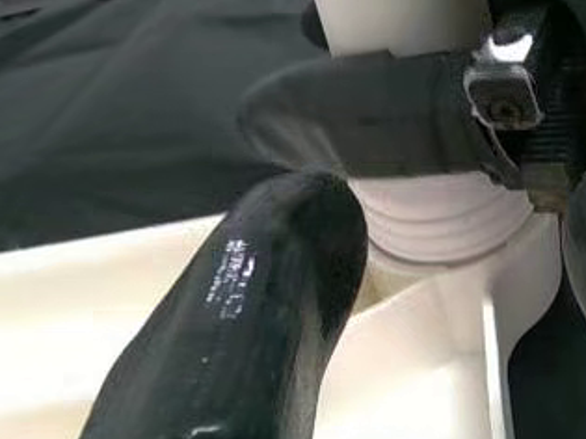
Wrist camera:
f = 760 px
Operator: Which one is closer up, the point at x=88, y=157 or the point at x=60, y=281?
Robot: the point at x=60, y=281
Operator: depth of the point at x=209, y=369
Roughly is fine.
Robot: around 0.06 metres
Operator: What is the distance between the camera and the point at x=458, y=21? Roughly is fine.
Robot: around 0.14 metres
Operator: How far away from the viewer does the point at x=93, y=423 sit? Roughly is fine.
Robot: around 0.07 metres
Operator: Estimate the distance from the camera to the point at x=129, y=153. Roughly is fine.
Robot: around 0.32 metres
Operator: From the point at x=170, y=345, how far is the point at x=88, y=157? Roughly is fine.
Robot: around 0.27 metres
